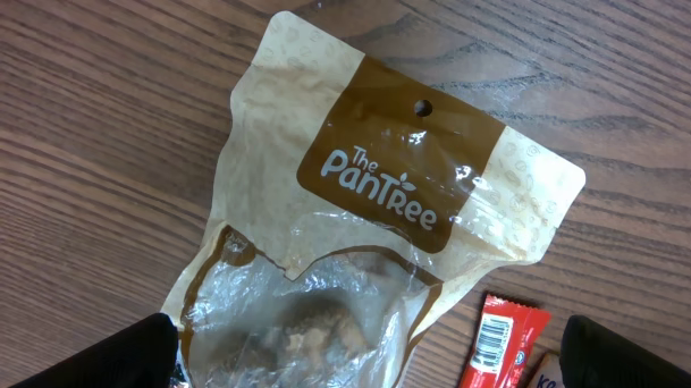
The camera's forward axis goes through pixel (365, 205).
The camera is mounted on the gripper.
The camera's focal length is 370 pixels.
where's the printed barcode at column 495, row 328 relative to the fingertips? xyz in centimeters, axes x right, y down, z forward
Answer: 6.9, 3.0, 9.4
